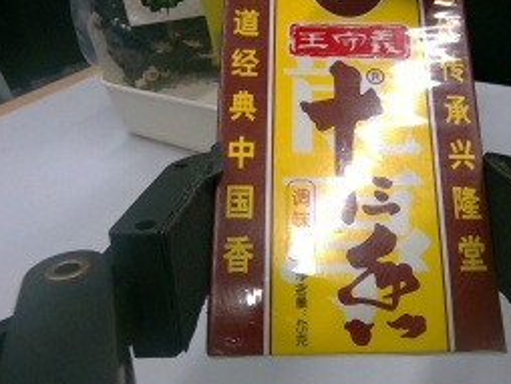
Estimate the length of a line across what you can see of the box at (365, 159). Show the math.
Actual size ~ 5.1 cm
Endpoints: (226, 159), (481, 159)
Size in pixels = 481 - 226 = 255 px
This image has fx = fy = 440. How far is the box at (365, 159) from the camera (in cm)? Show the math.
Depth = focal length * actual size / size in pixels = 440 * 5.1 / 255 = 8.8 cm
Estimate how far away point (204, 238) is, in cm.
8.0
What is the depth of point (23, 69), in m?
2.075
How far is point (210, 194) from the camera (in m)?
0.083
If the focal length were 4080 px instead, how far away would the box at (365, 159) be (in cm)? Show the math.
Depth = focal length * actual size / size in pixels = 4080 * 5.1 / 255 = 81.6 cm
